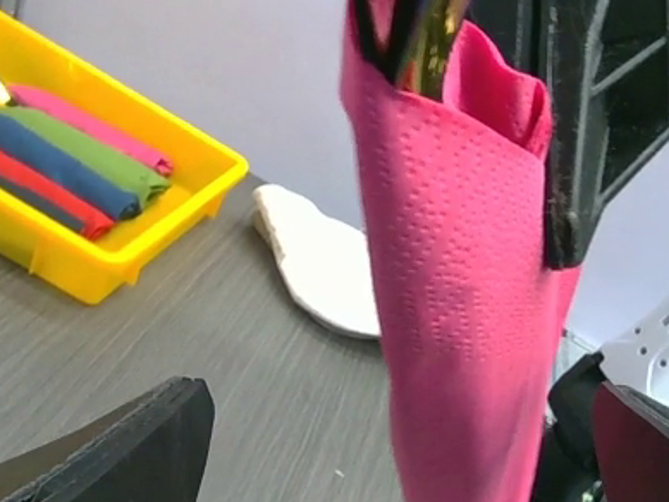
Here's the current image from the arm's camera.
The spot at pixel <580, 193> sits 0.123 m from the camera.
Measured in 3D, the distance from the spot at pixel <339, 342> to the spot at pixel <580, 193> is 0.539 m.
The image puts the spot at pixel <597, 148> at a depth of 0.147 m.
